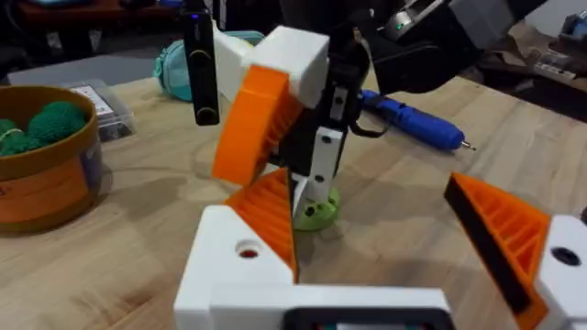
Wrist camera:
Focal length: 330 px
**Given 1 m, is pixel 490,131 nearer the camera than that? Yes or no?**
Yes

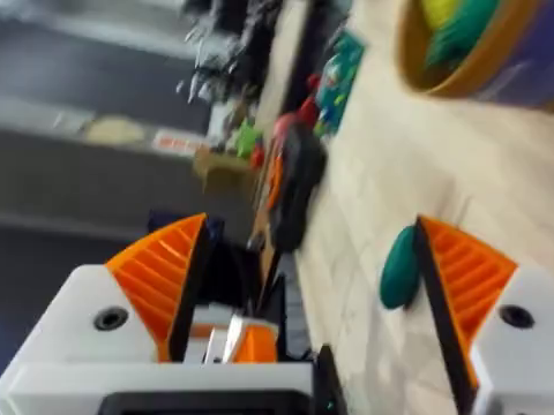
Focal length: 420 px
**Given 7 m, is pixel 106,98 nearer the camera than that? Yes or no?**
Yes

